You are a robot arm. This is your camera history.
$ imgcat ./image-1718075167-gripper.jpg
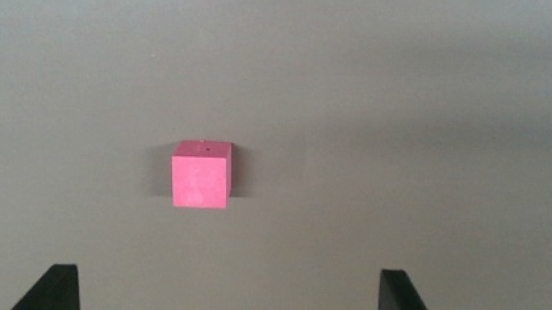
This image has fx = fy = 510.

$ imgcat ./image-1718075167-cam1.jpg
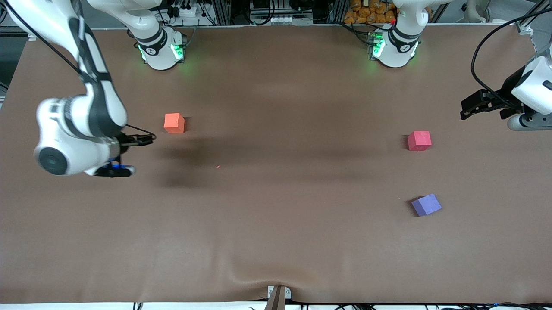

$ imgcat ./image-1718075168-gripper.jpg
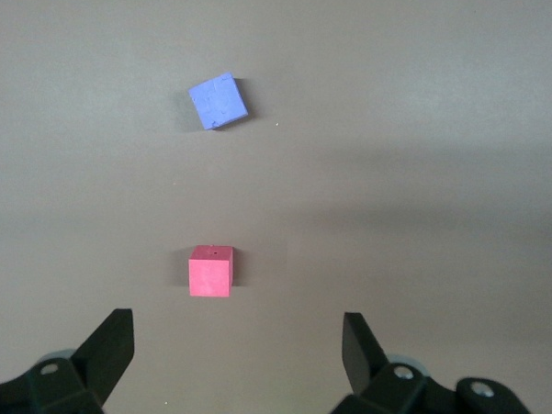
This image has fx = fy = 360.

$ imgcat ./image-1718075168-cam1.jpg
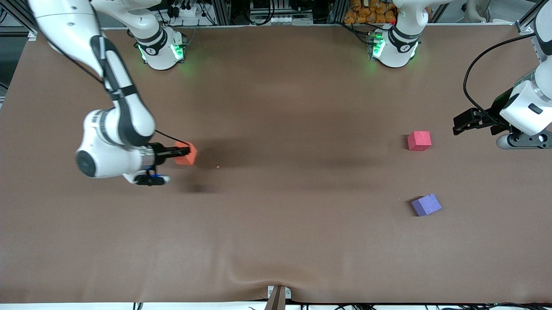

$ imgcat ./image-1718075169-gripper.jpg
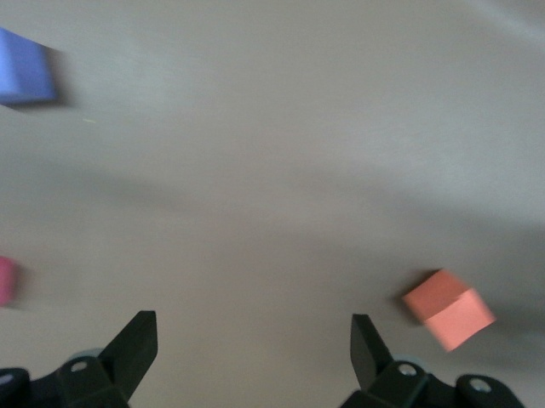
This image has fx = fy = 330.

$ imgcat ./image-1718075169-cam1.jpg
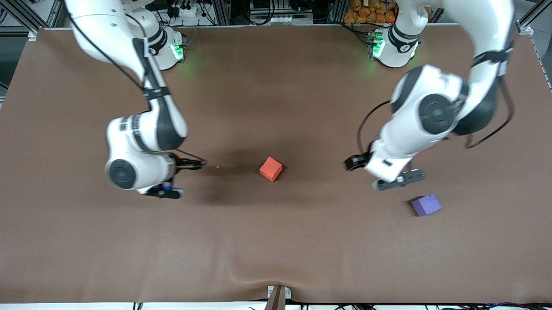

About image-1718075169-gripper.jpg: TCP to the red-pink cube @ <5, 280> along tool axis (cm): 24.6
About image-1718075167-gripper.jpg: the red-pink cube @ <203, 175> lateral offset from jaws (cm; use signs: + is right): -5.4
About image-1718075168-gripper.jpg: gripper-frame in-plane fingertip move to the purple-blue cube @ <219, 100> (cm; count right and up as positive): [-4.6, 16.4]
